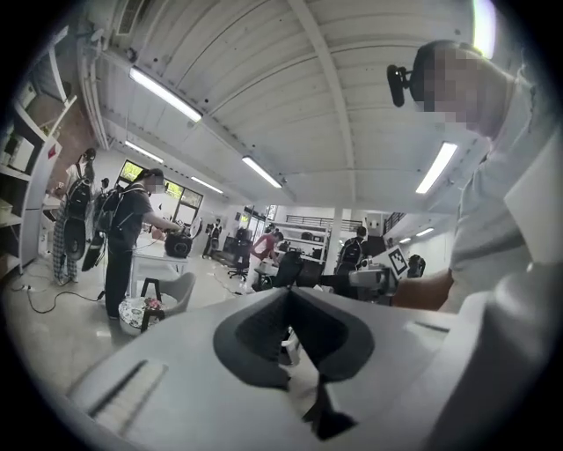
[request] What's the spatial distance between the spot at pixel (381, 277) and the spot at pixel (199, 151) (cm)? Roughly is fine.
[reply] Roughly 385 cm in a straight line.
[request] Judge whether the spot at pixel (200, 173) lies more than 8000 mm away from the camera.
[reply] no
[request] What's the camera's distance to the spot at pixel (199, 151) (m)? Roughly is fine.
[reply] The depth is 2.69 m.
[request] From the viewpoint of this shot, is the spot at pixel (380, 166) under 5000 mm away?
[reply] yes
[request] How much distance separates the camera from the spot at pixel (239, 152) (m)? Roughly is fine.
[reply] Looks like 2.31 m.
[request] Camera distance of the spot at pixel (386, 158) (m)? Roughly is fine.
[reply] It's roughly 1.79 m from the lens.
